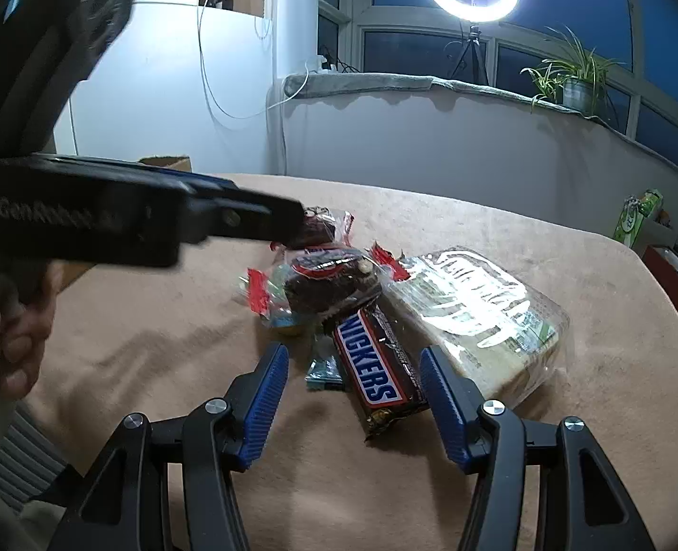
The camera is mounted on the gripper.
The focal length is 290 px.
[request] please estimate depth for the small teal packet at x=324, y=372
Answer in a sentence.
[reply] The small teal packet at x=324, y=372 has a depth from the camera of 15.2cm.
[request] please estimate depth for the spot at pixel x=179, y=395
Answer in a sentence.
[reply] The spot at pixel x=179, y=395 has a depth from the camera of 13.6cm.
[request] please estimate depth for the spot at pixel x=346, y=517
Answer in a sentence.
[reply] The spot at pixel x=346, y=517 has a depth from the camera of 9.1cm.
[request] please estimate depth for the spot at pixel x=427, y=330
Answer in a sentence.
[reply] The spot at pixel x=427, y=330 has a depth from the camera of 13.3cm.
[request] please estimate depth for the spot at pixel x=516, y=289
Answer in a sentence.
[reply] The spot at pixel x=516, y=289 has a depth from the camera of 15.6cm.
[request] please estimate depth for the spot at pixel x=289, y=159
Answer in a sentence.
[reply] The spot at pixel x=289, y=159 has a depth from the camera of 86.5cm.
